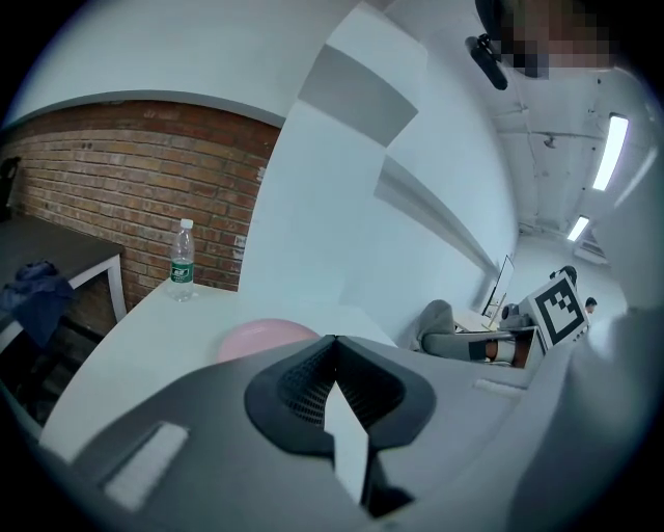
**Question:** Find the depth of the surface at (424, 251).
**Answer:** Its depth is about 118.0 centimeters.

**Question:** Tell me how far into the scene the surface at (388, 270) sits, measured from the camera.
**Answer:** Maybe 105.8 centimeters.

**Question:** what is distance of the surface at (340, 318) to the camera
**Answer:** Close to 59.0 centimeters.

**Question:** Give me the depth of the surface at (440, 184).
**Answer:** Somewhere near 81.4 centimeters.

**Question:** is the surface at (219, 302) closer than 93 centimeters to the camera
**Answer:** yep

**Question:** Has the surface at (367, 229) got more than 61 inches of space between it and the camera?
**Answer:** nope

